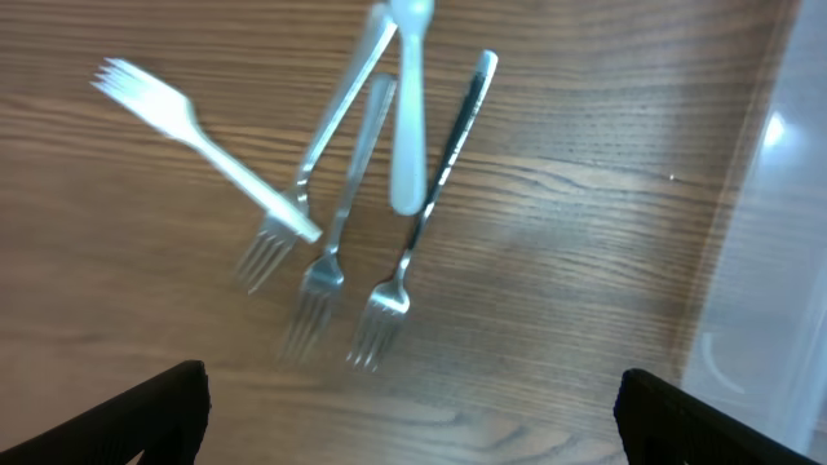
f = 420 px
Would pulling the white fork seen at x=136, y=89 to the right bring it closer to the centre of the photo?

Yes

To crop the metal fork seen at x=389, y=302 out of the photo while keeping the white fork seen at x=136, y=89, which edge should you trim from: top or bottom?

Bottom

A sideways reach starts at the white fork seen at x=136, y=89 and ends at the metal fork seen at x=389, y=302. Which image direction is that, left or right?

Right

